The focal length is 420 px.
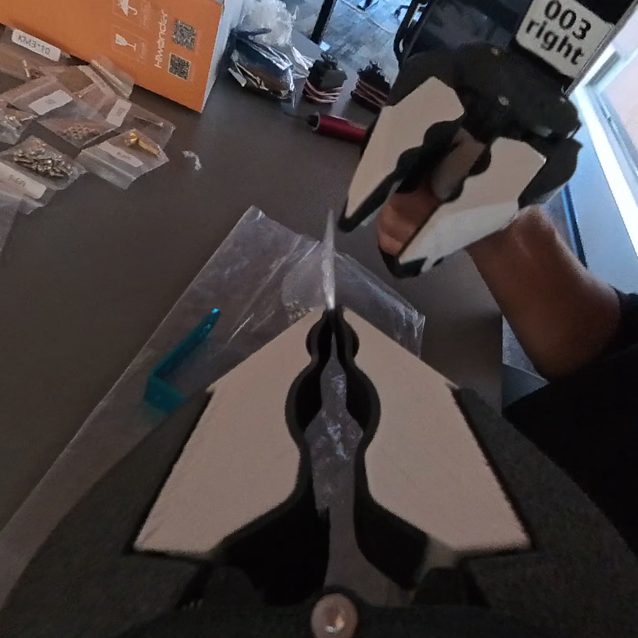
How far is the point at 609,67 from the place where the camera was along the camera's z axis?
3876 millimetres

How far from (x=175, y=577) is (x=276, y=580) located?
0.529 feet

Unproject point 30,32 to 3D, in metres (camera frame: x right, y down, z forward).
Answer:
(-0.223, -0.220, 0.359)

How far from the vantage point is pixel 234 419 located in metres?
0.087

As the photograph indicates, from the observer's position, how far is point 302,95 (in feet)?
1.682

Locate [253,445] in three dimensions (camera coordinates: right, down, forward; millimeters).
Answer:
(-12, 25, 80)

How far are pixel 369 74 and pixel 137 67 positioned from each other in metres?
0.291

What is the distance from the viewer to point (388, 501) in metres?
0.068

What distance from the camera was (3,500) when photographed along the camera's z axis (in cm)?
17.5

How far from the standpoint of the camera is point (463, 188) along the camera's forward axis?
0.168 metres

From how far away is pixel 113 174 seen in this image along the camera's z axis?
30.9cm

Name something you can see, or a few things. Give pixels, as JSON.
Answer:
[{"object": "large clear bag", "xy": [252, 277]}, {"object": "blue bracket", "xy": [182, 358]}]

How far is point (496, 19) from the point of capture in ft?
6.181
